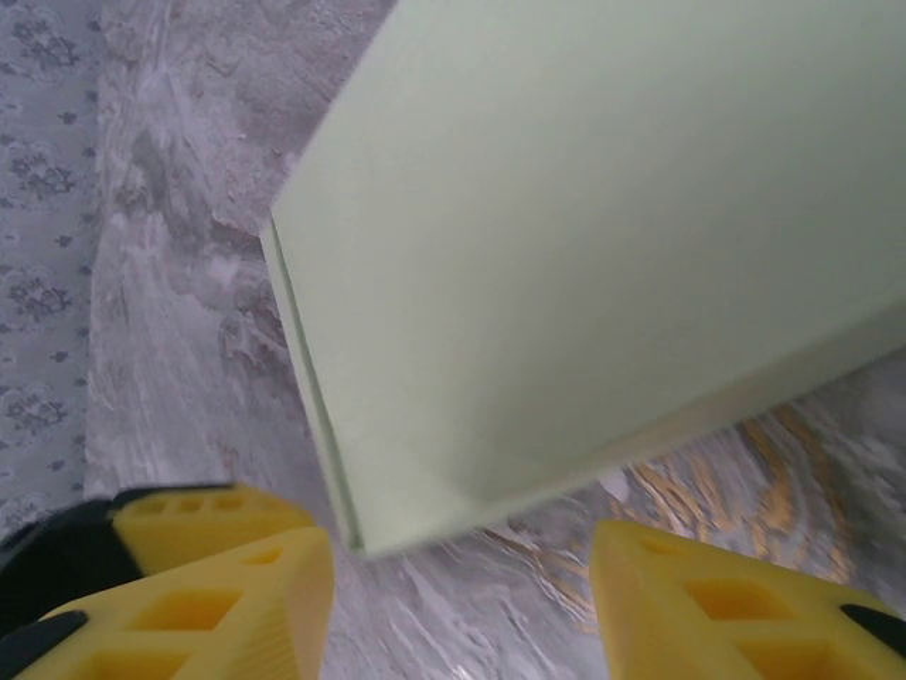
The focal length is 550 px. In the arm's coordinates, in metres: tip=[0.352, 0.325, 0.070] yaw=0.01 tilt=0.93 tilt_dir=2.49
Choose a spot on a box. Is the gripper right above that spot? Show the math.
Box: at (593, 242)
Where the gripper would land: (620, 500)
Error right in the picture ≈ 0.024 m (measured in the arm's xy plane; from this camera angle, the point appears left of the landing spot)
Error up in the picture ≈ 0.049 m
Picture right, in the arm's axes = (cos(yaw), sin(yaw)) = (cos(0.01), sin(0.01)) = (1.000, 0.010)
Picture up, in the arm's axes = (-sin(yaw), cos(yaw)) = (-0.010, 1.000)
Move = error right × picture right + error up × picture up = 0.024 × (1.000, 0.010) + 0.049 × (-0.010, 1.000) = (0.024, 0.049) m
Target = tip + move = (0.352, 0.325) + (0.024, 0.049) = (0.376, 0.374) m
Distance to move = √(0.024² + 0.049²) = 0.055 m
Lined up (within 0.02 m)? 0.055 ≥ 0.02, so no
